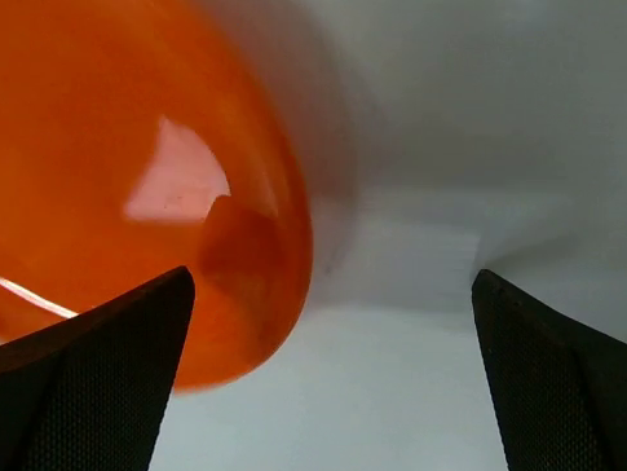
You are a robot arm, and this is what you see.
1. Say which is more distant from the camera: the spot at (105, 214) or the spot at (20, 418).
spot at (105, 214)
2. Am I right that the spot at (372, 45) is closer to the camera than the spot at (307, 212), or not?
Yes
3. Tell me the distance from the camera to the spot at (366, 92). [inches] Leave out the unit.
4.6
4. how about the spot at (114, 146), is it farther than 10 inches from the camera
No
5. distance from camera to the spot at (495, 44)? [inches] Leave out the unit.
4.0
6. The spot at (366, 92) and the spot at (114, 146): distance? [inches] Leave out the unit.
2.8
